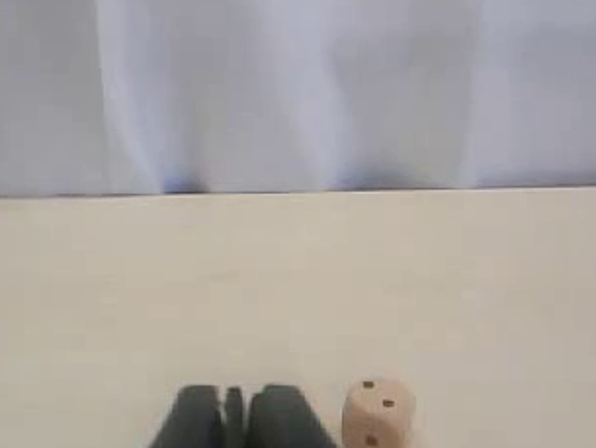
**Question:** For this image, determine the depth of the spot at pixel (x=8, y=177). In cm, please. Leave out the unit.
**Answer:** 68.0

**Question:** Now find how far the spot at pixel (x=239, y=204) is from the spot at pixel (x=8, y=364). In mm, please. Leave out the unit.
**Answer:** 227

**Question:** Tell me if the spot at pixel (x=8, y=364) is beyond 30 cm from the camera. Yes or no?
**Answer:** Yes.

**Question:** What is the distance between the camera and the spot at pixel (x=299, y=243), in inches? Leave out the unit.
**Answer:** 24.7

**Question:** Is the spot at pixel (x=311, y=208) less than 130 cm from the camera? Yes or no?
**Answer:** Yes.

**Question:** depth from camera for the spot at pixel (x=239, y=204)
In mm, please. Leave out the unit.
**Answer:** 679

